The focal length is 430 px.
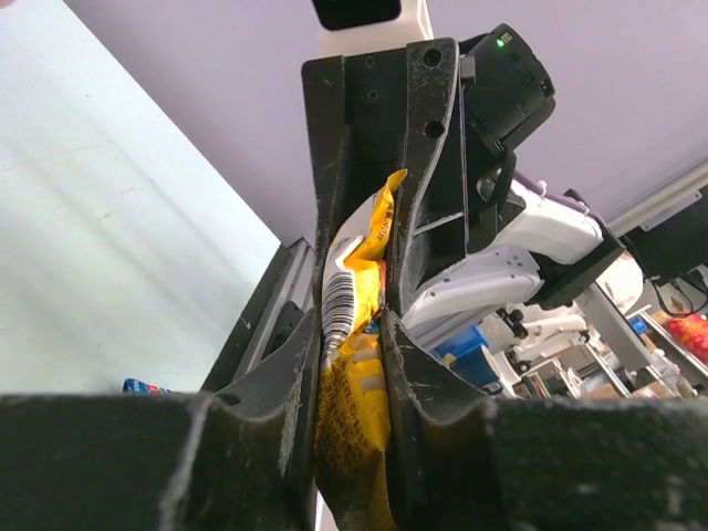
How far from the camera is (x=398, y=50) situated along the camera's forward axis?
20.3 centimetres

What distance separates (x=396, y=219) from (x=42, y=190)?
0.339 metres

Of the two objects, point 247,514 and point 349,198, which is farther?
point 349,198

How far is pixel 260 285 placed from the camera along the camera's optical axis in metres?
0.571

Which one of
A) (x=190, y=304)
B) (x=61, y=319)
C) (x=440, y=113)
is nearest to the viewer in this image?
(x=440, y=113)

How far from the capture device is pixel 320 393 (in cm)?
8.4

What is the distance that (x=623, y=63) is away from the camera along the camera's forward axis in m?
0.639

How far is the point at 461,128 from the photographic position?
203 mm

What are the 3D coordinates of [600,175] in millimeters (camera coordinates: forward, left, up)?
(713, -403, 155)

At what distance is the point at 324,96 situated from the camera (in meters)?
0.201

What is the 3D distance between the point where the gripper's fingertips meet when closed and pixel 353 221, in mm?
39

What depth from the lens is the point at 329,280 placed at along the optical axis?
142mm

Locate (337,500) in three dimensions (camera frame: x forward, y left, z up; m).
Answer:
(0.095, 0.004, -0.051)

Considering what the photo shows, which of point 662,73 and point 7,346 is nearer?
point 7,346

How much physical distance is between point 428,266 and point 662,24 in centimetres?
67.9

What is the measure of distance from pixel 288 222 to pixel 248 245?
0.543 feet

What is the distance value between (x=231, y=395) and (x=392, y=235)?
9.7cm

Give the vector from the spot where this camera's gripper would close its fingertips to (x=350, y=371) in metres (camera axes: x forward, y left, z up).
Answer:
(-0.043, 0.000, -0.008)

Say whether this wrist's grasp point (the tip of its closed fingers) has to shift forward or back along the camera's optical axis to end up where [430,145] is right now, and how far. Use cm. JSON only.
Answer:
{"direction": "forward", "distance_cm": 3.0}

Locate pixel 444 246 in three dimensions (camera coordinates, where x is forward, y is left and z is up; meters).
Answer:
(0.203, -0.041, 0.011)

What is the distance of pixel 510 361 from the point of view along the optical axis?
4.729 ft

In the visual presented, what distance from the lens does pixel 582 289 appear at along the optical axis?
52.8cm

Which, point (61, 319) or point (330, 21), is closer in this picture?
point (330, 21)

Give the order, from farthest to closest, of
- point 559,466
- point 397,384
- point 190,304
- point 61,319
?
point 190,304, point 61,319, point 397,384, point 559,466

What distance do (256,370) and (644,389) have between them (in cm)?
493.0

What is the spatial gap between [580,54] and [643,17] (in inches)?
3.59

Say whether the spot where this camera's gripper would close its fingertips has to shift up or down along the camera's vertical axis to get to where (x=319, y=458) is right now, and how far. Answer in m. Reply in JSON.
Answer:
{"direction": "down", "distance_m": 0.019}
